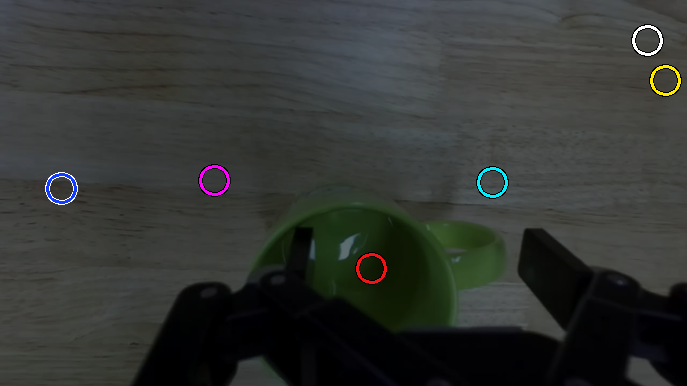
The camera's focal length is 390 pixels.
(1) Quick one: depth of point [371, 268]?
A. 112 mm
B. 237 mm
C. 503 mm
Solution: B
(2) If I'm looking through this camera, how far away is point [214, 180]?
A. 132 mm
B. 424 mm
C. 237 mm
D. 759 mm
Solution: C
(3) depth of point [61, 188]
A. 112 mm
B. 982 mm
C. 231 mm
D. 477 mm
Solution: C
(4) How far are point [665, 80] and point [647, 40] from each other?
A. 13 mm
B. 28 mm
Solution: B
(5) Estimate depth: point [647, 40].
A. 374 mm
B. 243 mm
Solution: B
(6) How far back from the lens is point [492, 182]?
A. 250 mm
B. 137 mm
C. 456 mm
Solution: A
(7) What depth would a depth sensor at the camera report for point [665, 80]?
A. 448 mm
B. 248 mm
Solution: B
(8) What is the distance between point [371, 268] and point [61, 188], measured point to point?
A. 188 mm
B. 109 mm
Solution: A
